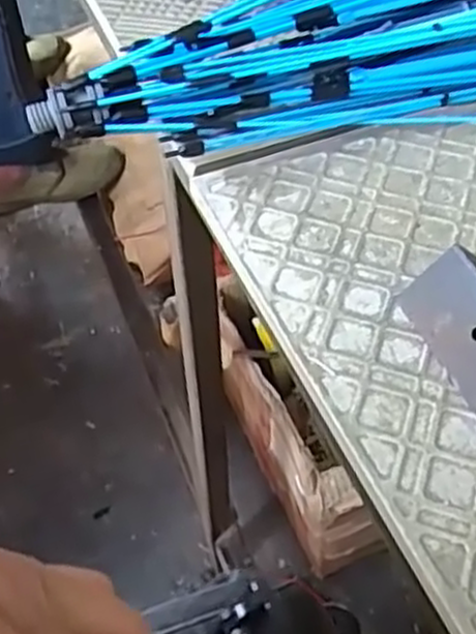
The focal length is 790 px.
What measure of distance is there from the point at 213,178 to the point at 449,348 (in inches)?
5.70

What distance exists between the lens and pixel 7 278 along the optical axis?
135.6cm

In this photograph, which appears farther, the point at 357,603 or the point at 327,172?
the point at 357,603

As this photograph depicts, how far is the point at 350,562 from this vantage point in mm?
1014

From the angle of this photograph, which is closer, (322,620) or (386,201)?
(386,201)

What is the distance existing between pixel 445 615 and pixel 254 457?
84.2 cm

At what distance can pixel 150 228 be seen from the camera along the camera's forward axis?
119.6 centimetres

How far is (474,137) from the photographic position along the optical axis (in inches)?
15.80

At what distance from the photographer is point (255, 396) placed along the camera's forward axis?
1.029 meters

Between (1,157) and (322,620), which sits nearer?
(322,620)

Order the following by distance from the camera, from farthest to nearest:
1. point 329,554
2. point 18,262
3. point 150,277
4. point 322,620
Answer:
1. point 18,262
2. point 150,277
3. point 329,554
4. point 322,620

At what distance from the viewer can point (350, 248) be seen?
13.97 inches

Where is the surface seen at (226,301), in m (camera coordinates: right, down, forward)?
(-0.015, -0.022, 1.058)

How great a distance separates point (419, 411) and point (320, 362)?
0.043 meters

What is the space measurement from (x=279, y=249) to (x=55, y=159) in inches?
38.30

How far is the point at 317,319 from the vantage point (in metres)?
0.331

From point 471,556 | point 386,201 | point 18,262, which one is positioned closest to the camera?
point 471,556

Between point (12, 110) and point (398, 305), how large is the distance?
939mm

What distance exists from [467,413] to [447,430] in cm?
1.2

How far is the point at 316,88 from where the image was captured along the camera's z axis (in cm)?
39.2

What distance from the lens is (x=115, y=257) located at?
1220mm

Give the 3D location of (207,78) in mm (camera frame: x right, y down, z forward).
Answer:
(-15, -116, 377)

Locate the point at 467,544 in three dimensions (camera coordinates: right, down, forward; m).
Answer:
(0.078, 0.076, 0.271)
